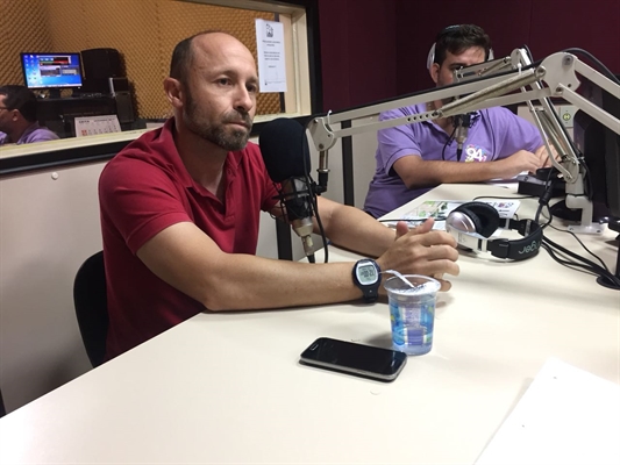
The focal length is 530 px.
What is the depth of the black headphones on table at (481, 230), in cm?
135.3
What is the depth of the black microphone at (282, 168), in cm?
114.0
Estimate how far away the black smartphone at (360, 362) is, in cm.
85.5
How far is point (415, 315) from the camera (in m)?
0.887
